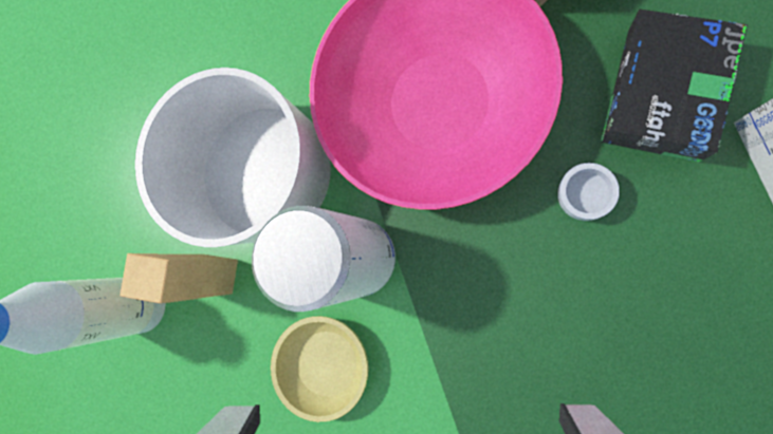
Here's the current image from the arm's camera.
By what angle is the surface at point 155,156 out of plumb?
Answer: 4°
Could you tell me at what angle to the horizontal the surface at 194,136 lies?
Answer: 85°
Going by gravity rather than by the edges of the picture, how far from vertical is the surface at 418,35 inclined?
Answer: 59°
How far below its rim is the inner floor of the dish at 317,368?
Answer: 0.018 m
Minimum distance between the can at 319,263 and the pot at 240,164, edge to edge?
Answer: 0.018 m
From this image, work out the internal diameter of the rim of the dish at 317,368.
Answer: 0.075 m
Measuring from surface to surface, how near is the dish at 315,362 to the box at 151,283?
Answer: 0.067 m
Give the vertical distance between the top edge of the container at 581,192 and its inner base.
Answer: 0.016 m
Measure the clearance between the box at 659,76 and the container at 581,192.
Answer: 0.022 m
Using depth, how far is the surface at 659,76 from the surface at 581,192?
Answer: 0.100 m
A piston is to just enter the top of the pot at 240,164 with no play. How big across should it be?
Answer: 0.129 m
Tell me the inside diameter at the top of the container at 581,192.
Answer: 0.034 m
